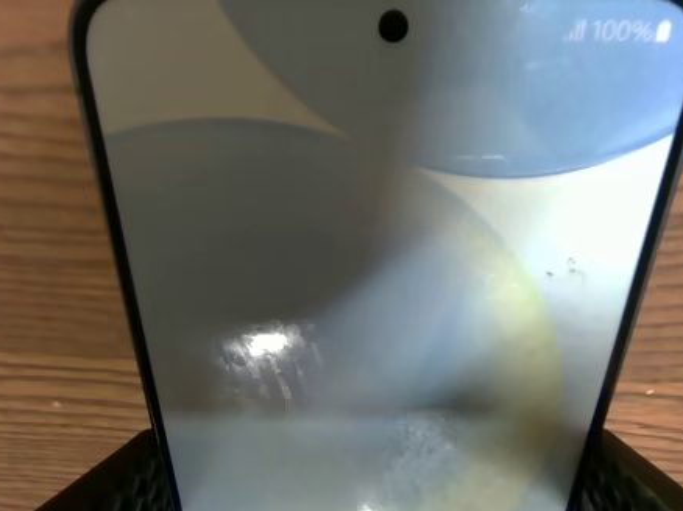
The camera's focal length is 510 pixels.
Please report the left/right offset of the phone located at (x=389, y=267) from the gripper. I need it in metres. Tell me briefly.
Best guess: 0.005 m to the right.
In the end effector's frame, what's the up/down move from the current aim to the phone located at (x=389, y=267) in metres? Tell me briefly.
Nudge it 0.043 m up.
